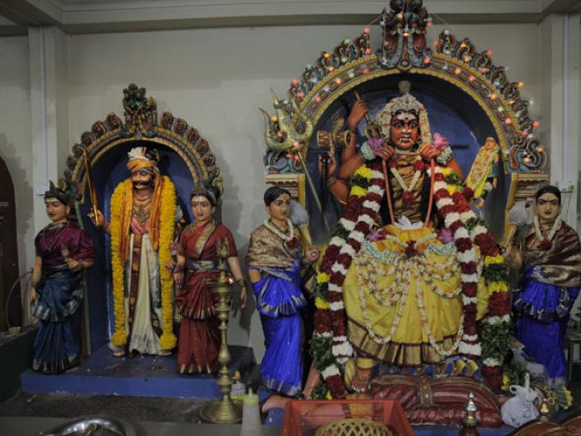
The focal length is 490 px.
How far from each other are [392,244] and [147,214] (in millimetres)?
2509

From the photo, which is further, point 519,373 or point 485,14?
point 485,14

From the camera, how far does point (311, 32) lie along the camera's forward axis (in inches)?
217

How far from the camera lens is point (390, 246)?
14.2ft

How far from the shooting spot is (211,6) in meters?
5.27

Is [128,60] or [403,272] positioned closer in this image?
[403,272]

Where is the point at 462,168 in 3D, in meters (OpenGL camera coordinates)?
(1.90, 0.54, -5.36)

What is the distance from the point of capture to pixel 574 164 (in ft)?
16.8

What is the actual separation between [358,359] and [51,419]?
2527 mm

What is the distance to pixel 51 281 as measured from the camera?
481cm

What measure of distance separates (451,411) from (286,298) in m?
1.60

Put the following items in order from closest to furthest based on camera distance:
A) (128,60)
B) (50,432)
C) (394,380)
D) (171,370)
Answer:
(50,432) → (394,380) → (171,370) → (128,60)

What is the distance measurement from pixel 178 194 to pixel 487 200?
134 inches

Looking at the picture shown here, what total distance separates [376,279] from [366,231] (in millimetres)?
477

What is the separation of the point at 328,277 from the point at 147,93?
311 cm

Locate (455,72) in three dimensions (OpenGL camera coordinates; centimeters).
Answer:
(154, 135, -454)

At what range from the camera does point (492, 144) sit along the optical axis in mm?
4600

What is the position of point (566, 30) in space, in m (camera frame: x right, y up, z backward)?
(2.93, 1.98, -5.14)

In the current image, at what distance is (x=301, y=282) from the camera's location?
4623 mm

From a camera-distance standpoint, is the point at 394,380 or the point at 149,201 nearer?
the point at 394,380

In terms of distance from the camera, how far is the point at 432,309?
13.4 ft

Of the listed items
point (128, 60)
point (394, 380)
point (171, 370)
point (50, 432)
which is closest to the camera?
point (50, 432)

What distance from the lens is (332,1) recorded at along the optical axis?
518cm
